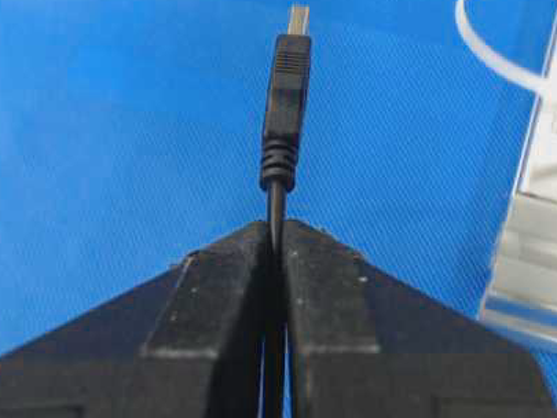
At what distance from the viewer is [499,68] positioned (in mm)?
230

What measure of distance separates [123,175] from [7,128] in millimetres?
42

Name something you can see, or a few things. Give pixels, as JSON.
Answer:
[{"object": "wire", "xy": [286, 124]}]

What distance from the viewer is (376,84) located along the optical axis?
27.9cm

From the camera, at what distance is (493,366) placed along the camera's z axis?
0.079m

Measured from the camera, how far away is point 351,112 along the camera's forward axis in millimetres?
275

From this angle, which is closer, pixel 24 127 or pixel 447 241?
pixel 447 241

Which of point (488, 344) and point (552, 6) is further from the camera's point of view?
point (552, 6)

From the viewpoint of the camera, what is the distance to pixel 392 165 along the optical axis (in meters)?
0.266

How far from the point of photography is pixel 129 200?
265mm

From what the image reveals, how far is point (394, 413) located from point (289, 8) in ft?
0.779

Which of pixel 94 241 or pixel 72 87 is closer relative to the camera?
pixel 94 241

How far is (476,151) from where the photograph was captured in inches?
10.48

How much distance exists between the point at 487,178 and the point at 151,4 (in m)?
0.125

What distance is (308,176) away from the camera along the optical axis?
0.266 m

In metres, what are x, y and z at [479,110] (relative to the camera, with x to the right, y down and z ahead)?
(0.061, -0.030, 0.273)

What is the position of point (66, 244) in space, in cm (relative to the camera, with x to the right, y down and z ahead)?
(-6.1, 1.0, 26.0)

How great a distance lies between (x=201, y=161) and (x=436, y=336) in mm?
188
